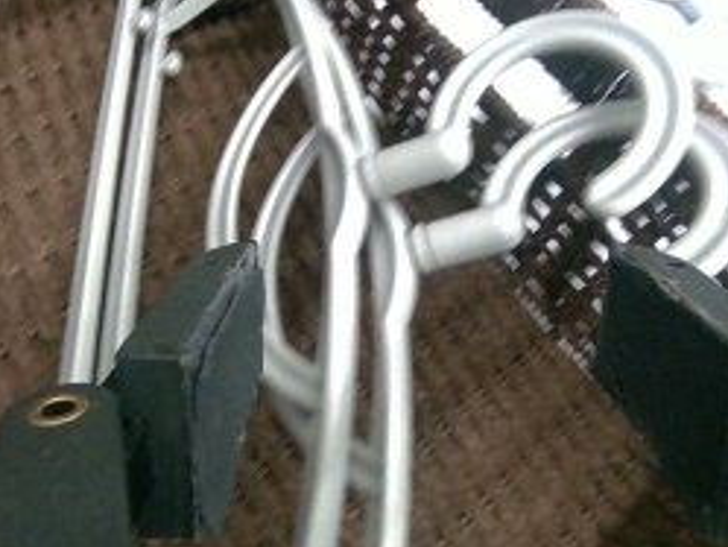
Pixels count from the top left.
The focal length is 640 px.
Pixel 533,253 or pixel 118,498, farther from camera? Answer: Pixel 533,253
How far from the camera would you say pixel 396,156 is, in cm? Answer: Approximately 17.5 cm
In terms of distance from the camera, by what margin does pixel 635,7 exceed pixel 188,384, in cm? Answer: Approximately 30.6 cm
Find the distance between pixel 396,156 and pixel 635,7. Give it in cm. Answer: Approximately 28.8 cm
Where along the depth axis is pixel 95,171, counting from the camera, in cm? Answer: Approximately 23.9 cm
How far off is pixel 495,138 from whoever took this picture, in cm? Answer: Approximately 22.5 cm
